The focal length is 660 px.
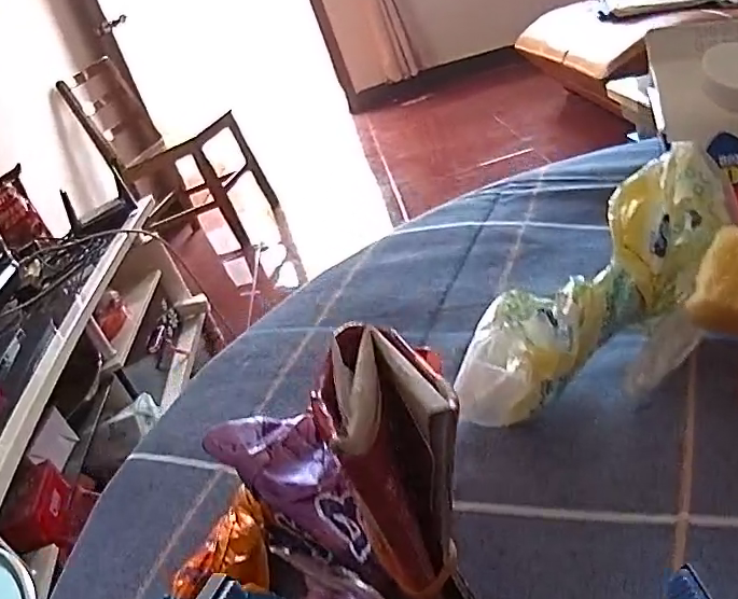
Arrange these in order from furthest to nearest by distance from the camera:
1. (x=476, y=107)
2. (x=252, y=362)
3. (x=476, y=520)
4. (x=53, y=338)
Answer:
(x=476, y=107)
(x=53, y=338)
(x=252, y=362)
(x=476, y=520)

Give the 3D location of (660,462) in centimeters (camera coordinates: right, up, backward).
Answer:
(9.6, -5.2, -19.9)

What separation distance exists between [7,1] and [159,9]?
1183 millimetres

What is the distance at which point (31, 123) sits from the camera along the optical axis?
1.925m

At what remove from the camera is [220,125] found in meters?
2.378

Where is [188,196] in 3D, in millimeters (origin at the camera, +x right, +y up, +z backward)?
(-739, 432, -2639)

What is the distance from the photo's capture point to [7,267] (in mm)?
1286

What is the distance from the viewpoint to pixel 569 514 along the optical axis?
196 mm

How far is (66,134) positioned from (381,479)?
2.387 m

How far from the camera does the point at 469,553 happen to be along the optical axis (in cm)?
19.7

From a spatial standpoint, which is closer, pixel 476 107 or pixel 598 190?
pixel 598 190

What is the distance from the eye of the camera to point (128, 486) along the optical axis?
11.00 inches

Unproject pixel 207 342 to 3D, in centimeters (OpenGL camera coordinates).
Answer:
(-44.3, -10.7, -179.1)

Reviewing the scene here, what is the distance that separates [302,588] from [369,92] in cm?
353.0

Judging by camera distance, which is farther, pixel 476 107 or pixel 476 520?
pixel 476 107

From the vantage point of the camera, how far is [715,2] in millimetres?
1830

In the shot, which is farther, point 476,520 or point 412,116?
point 412,116

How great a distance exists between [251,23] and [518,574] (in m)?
3.585

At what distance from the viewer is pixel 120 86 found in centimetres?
249.6

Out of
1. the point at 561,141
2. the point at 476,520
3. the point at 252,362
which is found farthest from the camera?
the point at 561,141

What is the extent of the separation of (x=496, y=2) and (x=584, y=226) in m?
3.434

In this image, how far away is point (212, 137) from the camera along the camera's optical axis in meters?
2.326

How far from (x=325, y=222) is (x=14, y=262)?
1.205m
